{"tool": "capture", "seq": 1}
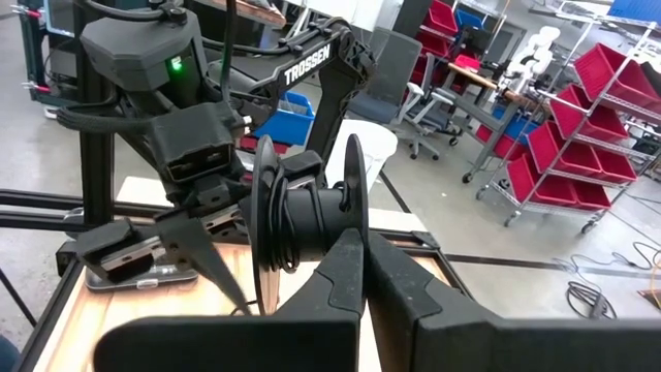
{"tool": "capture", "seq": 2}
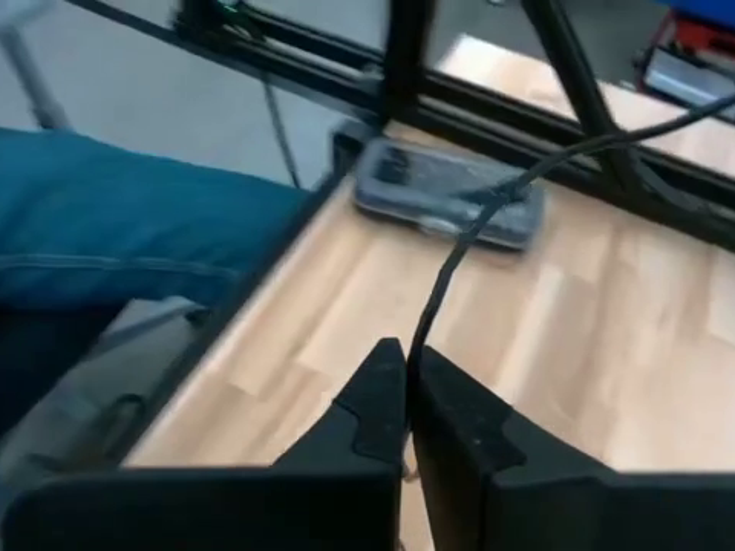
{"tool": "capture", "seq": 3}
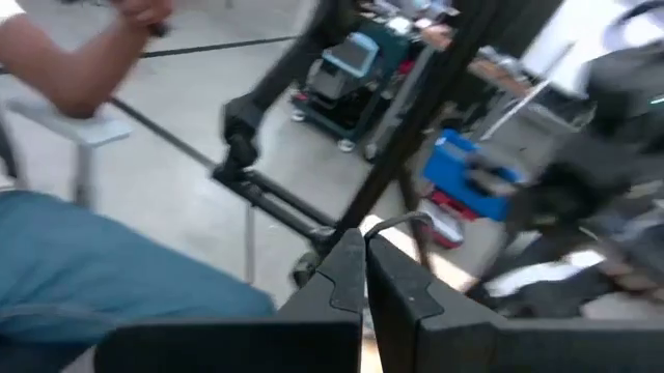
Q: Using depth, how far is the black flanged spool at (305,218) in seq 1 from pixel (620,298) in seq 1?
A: 3.48 m
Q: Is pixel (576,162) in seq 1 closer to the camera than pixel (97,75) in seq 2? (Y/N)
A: N
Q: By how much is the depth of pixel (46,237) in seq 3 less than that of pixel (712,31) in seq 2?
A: 1.03 m
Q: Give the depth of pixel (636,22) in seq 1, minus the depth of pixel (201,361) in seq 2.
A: 2.02 m
